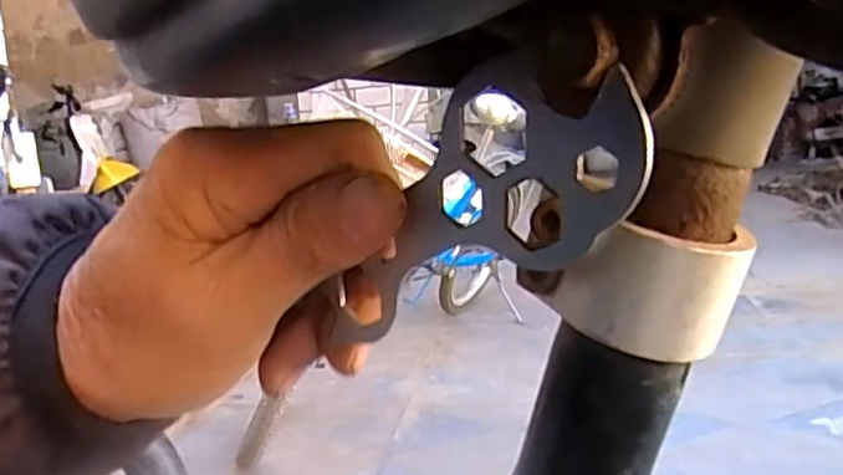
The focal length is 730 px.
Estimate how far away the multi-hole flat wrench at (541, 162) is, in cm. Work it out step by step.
Edge pixels: (525, 52), (368, 341)
Real size parallel to the image plane: about 7.5 cm
Apparent size = sqrt((525 - 368)^2 + (341 - 52)^2) = 329 px
Depth = focal length * real size / apparent size = 730 * 7.5 / 329 = 16.6 cm
